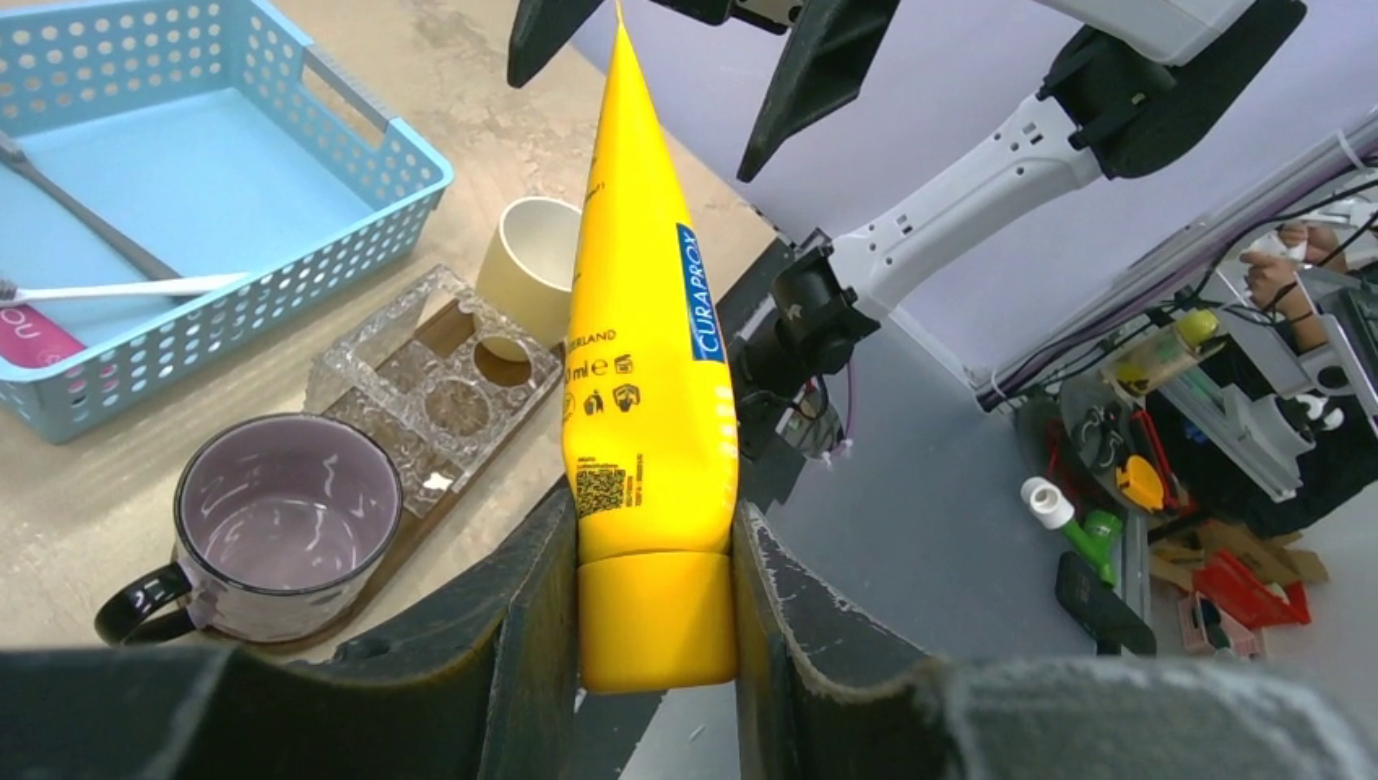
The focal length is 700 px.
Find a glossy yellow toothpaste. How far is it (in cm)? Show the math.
Position in the image: (647, 377)
Opposite edges: (568, 353), (723, 342)
Size in pixels = sqrt((723 - 568)^2 + (353 - 342)^2) = 155 px
Physical size ≈ 3.2 cm
Distance = focal length * physical size / size in pixels = 700 * 3.2 / 155 = 14.5 cm
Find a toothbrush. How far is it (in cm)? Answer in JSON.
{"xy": [150, 288], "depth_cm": 41.5}
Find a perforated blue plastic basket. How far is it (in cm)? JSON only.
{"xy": [184, 112], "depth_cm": 51.4}
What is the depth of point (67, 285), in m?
0.411
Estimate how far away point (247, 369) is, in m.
0.444
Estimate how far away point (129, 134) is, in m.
0.482
